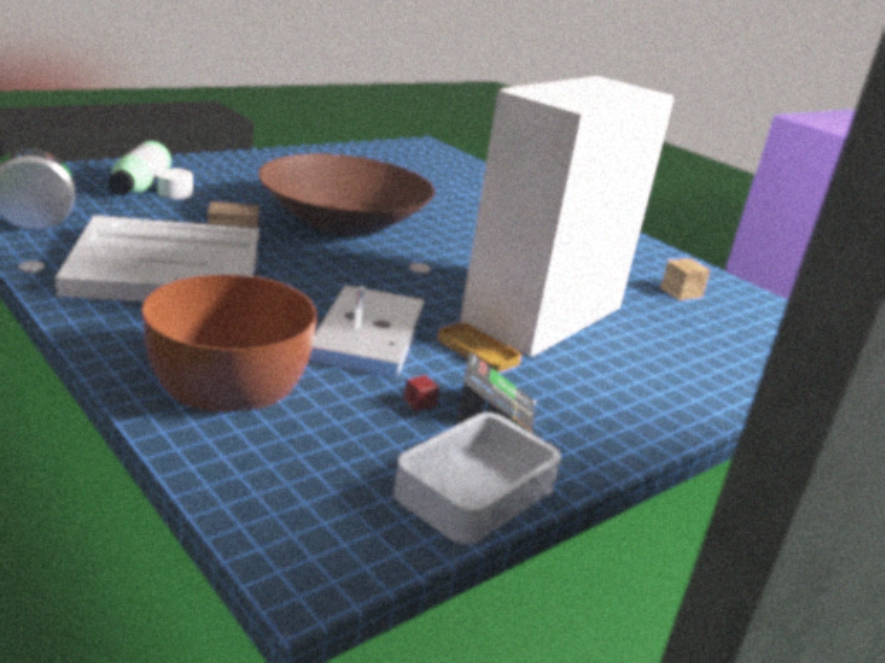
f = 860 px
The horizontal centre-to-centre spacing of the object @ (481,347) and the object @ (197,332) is 24.4 centimeters.
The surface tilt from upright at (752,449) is 0 deg.
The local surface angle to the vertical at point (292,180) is 48 deg.
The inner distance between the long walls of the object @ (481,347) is 3.8 centimeters.
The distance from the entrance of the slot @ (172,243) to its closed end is 0.5 centimeters.
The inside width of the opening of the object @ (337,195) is 21.7 centimeters.
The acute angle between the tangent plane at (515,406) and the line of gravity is 60 deg.
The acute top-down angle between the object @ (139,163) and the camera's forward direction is 1 deg.
